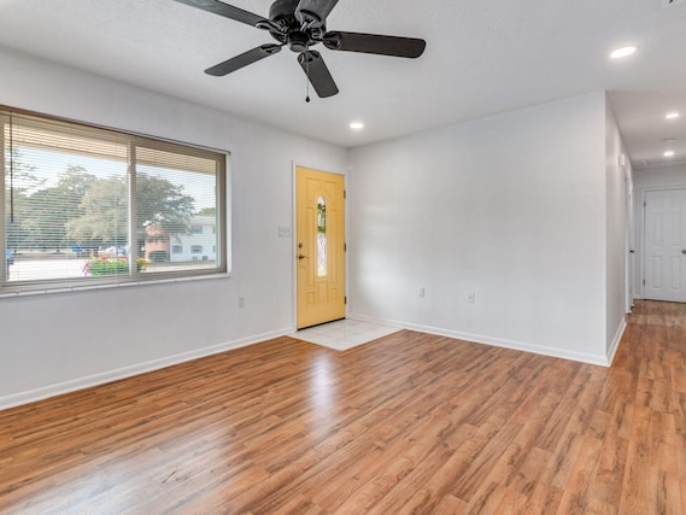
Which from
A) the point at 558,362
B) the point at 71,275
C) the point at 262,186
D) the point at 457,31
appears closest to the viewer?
the point at 457,31

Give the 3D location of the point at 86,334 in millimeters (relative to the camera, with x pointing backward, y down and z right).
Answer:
(-3011, 628, -2093)

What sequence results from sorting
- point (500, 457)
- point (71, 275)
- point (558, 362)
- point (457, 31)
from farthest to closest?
point (558, 362), point (71, 275), point (457, 31), point (500, 457)

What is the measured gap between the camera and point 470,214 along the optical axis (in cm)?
431

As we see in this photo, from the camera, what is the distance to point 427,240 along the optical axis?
4.69m

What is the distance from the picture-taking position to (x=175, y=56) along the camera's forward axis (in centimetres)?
273

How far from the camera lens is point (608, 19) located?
7.51ft

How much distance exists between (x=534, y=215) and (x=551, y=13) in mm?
2064

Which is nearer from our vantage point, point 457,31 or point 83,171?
point 457,31

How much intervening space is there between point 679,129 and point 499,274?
296cm

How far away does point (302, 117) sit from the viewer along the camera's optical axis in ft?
13.5

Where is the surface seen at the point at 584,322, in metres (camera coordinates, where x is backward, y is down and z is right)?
(-3.59, 0.63, 2.32)

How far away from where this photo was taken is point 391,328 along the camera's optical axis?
4.91 meters

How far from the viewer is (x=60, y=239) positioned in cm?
295

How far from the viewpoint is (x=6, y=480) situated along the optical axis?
1840 mm

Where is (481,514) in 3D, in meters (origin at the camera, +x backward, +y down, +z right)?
(-1.60, 1.11, 0.60)

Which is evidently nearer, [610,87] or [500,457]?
[500,457]

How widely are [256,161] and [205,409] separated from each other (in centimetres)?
276

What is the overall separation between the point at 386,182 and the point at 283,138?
4.87ft

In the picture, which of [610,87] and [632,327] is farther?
[632,327]

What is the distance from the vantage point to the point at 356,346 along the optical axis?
4.13m

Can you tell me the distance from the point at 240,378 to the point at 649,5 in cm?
380

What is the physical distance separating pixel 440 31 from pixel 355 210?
125 inches
